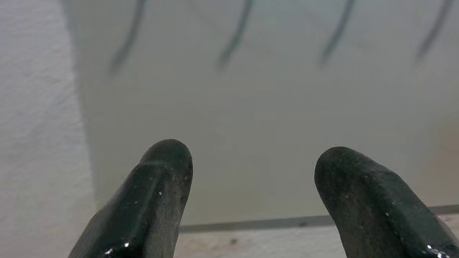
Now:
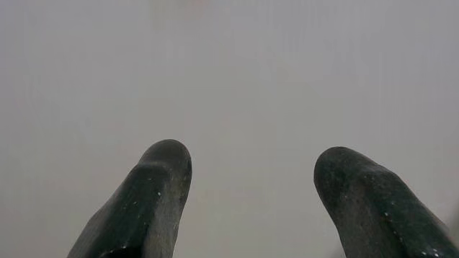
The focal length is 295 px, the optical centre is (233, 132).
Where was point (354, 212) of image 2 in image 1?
on the gripper
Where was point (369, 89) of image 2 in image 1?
out of view
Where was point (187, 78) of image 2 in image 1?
out of view
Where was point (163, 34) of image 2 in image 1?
out of view
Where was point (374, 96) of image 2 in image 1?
out of view
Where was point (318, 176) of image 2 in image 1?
on the gripper
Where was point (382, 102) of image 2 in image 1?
out of view
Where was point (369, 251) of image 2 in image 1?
on the gripper
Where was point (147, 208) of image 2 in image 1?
on the gripper
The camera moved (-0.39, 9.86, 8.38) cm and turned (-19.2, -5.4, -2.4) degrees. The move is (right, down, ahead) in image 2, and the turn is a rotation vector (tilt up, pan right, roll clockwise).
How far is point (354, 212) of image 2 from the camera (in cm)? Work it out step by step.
Same point in image 1: it moves with the camera, so can't triangulate
Depth ≈ 7.5 cm
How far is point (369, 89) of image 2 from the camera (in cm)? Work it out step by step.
Same point in image 1: out of view, so can't triangulate
Depth ≈ 20.1 cm
